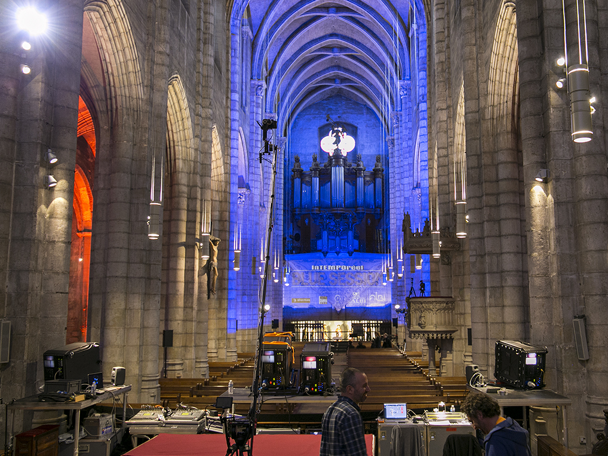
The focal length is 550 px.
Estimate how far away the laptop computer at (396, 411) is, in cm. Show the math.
Opposite edges: (383, 412), (406, 412)
Physical size: about 30.1 cm
Apparent size = 406 - 383 = 23 px
Distance from the camera = focal length * physical size / apparent size = 550 * 30.1 / 23 = 719.8 cm
